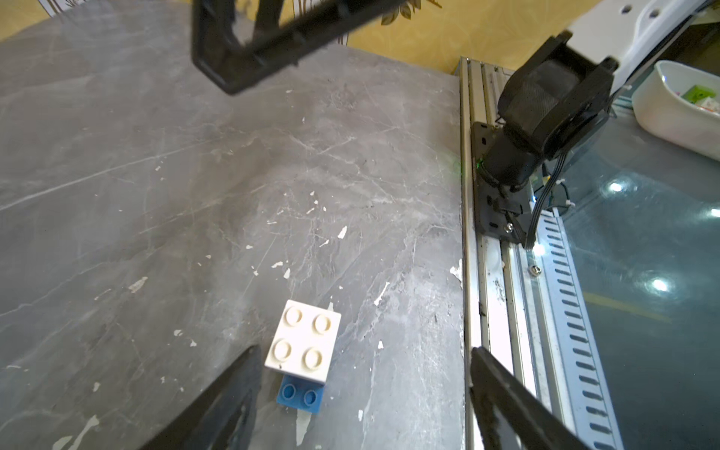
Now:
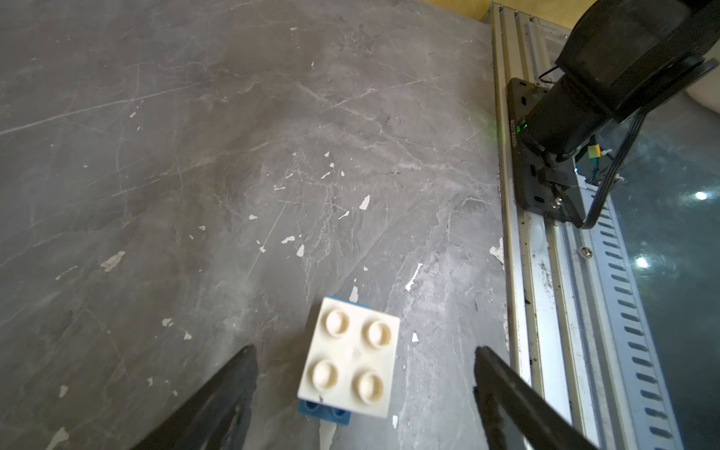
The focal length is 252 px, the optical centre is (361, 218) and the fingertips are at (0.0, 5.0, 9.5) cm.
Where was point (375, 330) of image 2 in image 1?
[322, 321]
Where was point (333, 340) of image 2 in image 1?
[291, 327]
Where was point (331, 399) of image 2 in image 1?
[287, 367]
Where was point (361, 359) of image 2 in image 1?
[310, 340]
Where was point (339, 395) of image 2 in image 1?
[293, 364]
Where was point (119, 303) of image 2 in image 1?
[141, 318]
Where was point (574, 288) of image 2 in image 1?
[524, 302]
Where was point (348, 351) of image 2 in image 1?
[302, 335]
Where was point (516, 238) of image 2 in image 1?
[474, 259]
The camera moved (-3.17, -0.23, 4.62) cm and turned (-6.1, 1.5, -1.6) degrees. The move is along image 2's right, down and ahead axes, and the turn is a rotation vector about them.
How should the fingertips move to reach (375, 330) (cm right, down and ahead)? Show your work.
Match in image 1: (322, 321)
Lens distortion: small
With the camera's turn undone = (322, 321) rotated by (6.1, -1.5, 1.6) degrees = (314, 290)
Parallax in x = 314 - 375 = -61 px
Pixels from centre = 314 - 361 = -47 px
Depth = (focal length * move right - pixels from centre * move ahead) / parallax = (252 * (-3.17) - (-47) * 4.62) / (-61) = (-798.84 - (-217.14)) / (-61) = -581.7 / (-61) = 9.5 cm
Right of the camera ~ 0.5 cm
Down from the camera ~ 4.0 cm
Offset = (right, down, depth) - fingertips = (0.5, 4.0, 9.5) - (0.0, 5.0, 9.5) = (0.5, -1.0, 0.0) cm
Would closing now pinch that exact spot? yes
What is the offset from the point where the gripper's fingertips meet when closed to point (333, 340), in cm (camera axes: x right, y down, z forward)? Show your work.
Match in image 1: (291, 327)
Lens distortion: small
With the camera's turn undone = (291, 327) rotated by (6.1, -1.5, 1.6) degrees = (284, 295)
Parallax in x = 284 - 333 = -49 px
Pixels from centre = 284 - 361 = -77 px
Depth = (focal length * move right - pixels from centre * move ahead) / parallax = (252 * (-3.17) - (-77) * 4.62) / (-49) = (-798.84 - (-355.74)) / (-49) = -443.1 / (-49) = 9.0 cm
Right of the camera ~ -1.0 cm
Down from the camera ~ 4.1 cm
Offset = (right, down, depth) - fingertips = (-1.0, 4.1, 9.0) - (0.0, 5.0, 9.5) = (-1.0, -0.9, -0.5) cm
Would closing now pinch that exact spot? maybe
